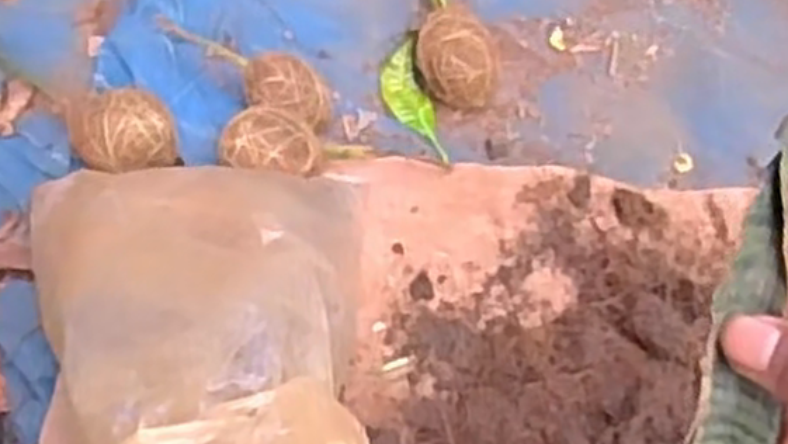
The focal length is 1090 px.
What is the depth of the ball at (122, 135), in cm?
87.1
